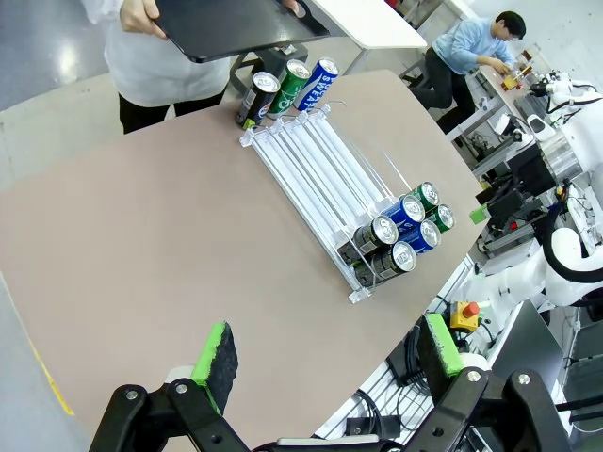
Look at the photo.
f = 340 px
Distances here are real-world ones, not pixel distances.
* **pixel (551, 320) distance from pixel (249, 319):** 3637 mm
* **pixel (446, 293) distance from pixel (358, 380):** 531 mm
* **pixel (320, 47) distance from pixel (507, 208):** 2573 mm
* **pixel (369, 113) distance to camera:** 877 mm
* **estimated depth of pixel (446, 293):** 961 mm
